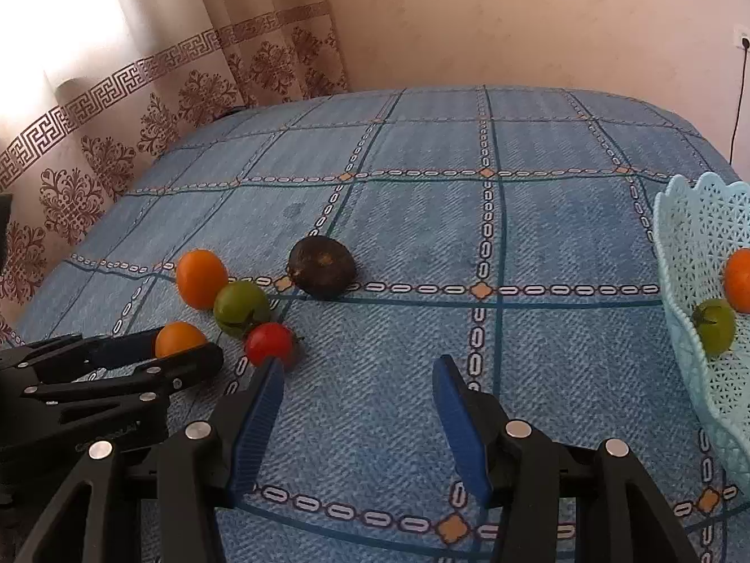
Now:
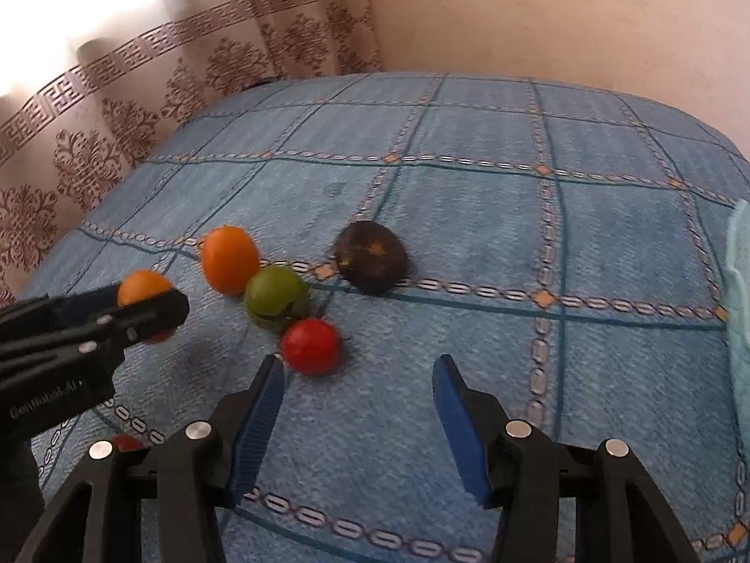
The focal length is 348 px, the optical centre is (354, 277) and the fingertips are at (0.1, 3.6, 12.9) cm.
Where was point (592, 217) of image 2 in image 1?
[533, 211]
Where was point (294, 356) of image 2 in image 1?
[255, 356]
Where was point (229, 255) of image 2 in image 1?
[200, 275]
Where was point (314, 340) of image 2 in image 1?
[272, 341]
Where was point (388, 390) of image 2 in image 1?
[339, 381]
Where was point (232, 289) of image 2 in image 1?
[204, 305]
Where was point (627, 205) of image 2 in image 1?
[570, 197]
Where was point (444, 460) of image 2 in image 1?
[391, 439]
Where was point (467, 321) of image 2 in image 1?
[409, 316]
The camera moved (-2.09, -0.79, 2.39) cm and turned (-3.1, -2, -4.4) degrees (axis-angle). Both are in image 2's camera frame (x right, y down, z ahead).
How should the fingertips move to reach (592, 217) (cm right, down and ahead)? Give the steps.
In image 1: (533, 211)
Lens distortion: too large to triangulate
Depth by eye ~ 19.0 cm
Right of the camera ~ 15.9 cm
Down from the camera ~ -4.0 cm
From the fingertips = (right, down, depth) - fingertips = (15.9, -4.0, 19.0) - (0.1, 3.6, 12.9) = (15.8, -7.6, 6.1) cm
Would the fingertips close on that exact spot? no
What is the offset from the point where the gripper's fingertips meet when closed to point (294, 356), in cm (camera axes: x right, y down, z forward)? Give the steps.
In image 1: (255, 356)
Lens distortion: too large to triangulate
Depth by eye ~ 15.3 cm
Right of the camera = (x - centre x) * depth / focal length = (294 - 354) * 15.3 / 348 = -2.6 cm
Down from the camera = (y - centre y) * depth / focal length = (356 - 277) * 15.3 / 348 = 3.5 cm
From the fingertips = (right, down, depth) - fingertips = (-2.6, 3.5, 15.3) - (0.1, 3.6, 12.9) = (-2.7, -0.1, 2.4) cm
Would the fingertips close on that exact spot? no
